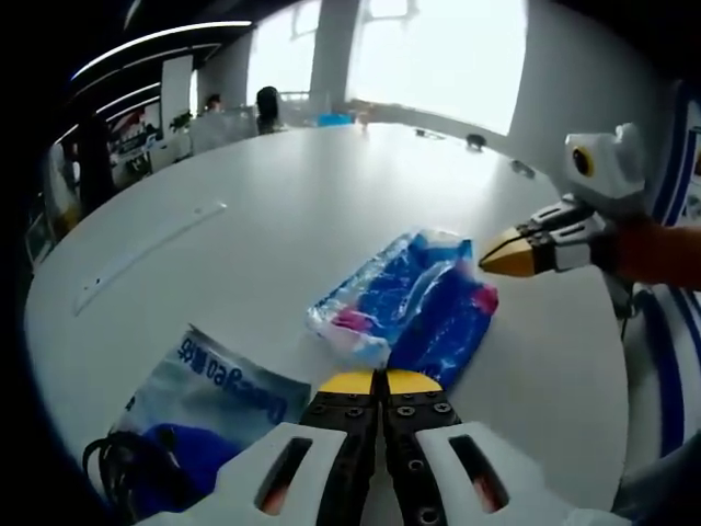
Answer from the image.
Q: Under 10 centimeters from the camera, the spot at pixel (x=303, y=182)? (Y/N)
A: N
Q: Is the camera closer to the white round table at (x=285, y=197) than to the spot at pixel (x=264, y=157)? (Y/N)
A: Y
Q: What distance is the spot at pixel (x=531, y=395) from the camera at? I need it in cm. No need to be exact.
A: approximately 13 centimeters
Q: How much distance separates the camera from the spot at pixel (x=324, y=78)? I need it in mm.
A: approximately 1983 millimeters
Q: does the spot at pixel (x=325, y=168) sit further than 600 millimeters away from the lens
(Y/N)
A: N
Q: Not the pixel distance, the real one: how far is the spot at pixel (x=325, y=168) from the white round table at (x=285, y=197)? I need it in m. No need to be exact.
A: approximately 0.16 meters
